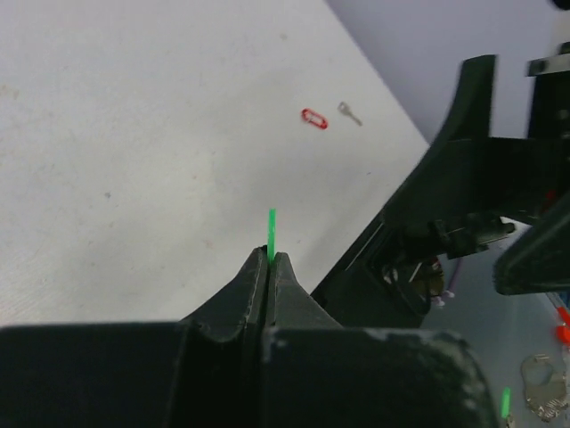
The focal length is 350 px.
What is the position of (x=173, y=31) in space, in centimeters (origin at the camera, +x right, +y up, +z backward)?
(-14.2, 24.1, -44.8)

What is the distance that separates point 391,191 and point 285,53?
0.282m

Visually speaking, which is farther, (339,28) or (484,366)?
(339,28)

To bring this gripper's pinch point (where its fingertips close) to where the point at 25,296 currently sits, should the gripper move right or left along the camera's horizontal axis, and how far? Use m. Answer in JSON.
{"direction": "left", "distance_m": 0.200}

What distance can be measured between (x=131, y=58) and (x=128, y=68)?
0.015m

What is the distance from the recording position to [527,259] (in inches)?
5.05

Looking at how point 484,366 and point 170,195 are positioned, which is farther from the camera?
point 484,366

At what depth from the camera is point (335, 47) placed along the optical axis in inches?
25.32

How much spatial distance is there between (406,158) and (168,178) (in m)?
0.448

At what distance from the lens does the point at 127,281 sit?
0.320m

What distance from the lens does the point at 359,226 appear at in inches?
20.24

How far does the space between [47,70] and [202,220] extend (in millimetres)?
213

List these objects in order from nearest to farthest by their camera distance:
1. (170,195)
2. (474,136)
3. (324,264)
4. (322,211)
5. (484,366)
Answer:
(474,136)
(170,195)
(324,264)
(322,211)
(484,366)

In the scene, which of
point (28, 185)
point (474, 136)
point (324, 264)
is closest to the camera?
point (474, 136)

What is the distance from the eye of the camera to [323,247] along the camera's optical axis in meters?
0.463

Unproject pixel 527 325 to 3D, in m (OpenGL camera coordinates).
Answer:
(0.483, -0.213, -0.683)

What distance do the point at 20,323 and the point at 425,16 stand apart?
74.2 cm

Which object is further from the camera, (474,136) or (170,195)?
(170,195)

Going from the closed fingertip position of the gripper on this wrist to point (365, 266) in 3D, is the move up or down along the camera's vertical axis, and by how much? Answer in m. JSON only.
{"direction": "down", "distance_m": 0.050}

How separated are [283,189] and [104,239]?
222 millimetres

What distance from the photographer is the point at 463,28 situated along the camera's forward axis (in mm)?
609

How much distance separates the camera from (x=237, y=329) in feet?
0.227

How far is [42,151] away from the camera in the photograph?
0.318 meters

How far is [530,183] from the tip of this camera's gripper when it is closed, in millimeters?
166

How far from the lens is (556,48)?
19.1 cm

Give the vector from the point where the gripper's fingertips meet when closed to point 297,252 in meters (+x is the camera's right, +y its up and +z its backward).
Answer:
(0.023, -0.026, -0.288)

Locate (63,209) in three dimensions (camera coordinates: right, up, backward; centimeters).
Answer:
(-19.7, 0.8, -31.1)
